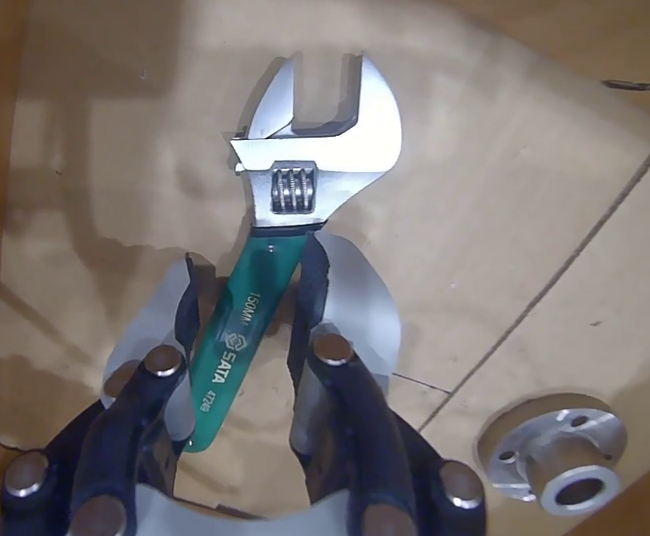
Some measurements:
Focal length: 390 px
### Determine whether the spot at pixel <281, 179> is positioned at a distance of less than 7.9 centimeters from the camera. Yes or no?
No.

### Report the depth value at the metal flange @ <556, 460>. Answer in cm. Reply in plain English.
Depth: 15.4 centimeters.

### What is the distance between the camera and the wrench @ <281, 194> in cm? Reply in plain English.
Approximately 10.5 centimeters.

